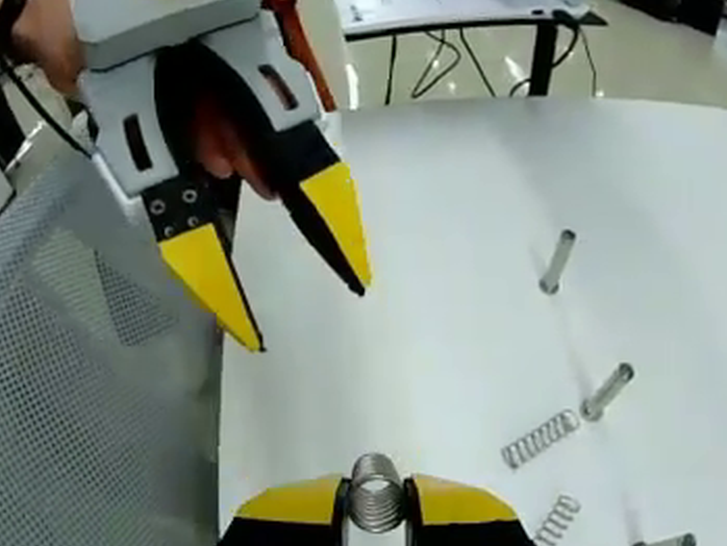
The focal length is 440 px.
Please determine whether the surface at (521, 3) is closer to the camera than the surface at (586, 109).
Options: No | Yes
Yes
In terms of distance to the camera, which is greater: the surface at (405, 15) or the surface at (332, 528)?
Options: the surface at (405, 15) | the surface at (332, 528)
the surface at (405, 15)
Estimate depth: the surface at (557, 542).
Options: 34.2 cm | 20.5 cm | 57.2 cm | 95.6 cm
20.5 cm
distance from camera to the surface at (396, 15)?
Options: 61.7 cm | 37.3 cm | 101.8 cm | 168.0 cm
37.3 cm
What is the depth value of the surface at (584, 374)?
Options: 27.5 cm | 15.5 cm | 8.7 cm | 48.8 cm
27.5 cm
